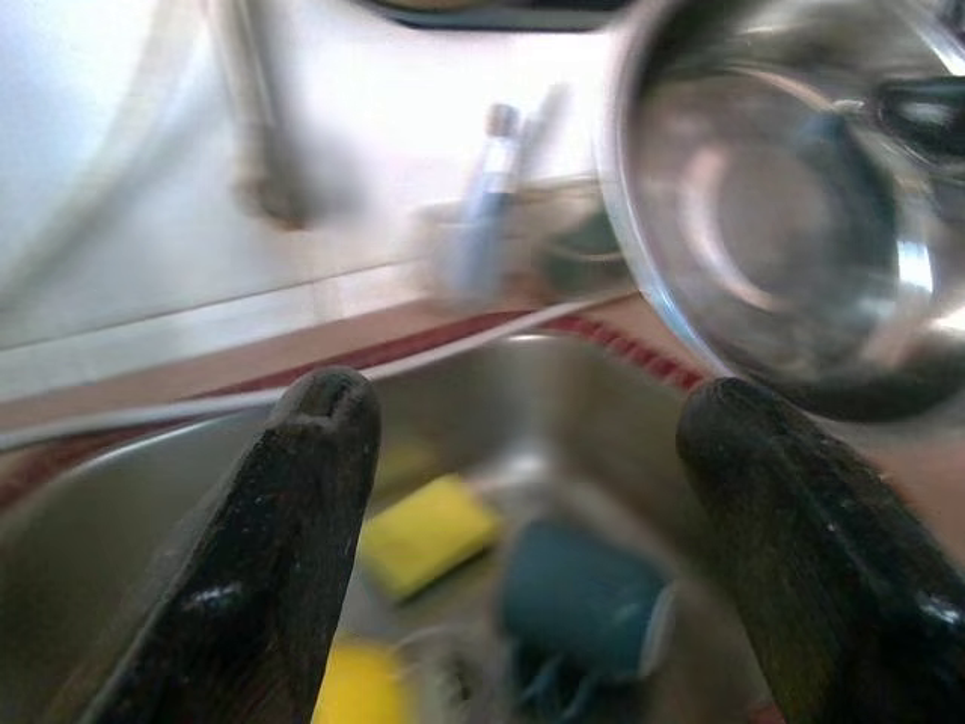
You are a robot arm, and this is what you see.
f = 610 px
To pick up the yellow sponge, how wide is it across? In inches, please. 2.7
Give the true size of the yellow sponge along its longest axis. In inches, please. 3.9
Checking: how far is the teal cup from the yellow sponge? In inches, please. 5.7
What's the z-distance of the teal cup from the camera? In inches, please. 14.0
